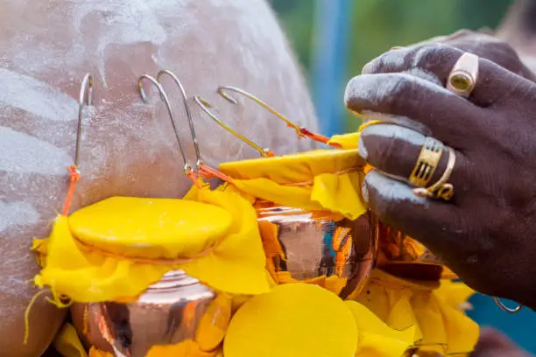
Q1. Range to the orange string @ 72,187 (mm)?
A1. 312 mm or so.

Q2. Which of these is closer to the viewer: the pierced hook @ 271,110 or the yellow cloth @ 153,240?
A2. The yellow cloth.

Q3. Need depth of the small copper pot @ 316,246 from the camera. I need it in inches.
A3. It's about 12.8 in away.

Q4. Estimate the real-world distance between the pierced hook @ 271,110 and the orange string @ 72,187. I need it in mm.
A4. Close to 89 mm.

